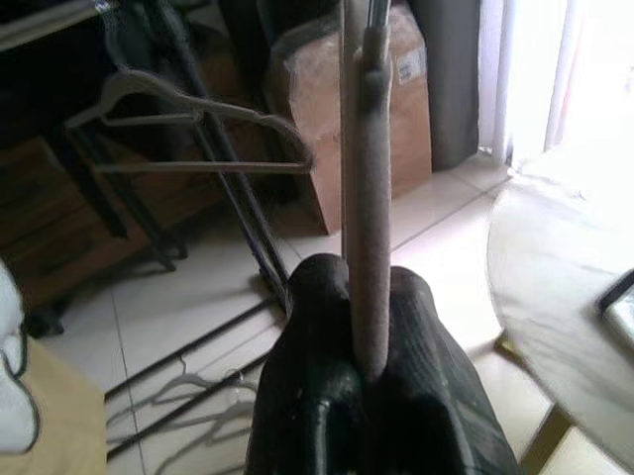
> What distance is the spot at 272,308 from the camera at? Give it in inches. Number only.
39.7
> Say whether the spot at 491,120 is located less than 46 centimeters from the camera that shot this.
no
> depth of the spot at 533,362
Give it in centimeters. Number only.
37.9
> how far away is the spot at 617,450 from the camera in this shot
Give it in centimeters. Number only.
31.9
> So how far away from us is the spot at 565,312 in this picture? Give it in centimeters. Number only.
40.6
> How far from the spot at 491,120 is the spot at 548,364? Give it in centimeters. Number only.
91.2
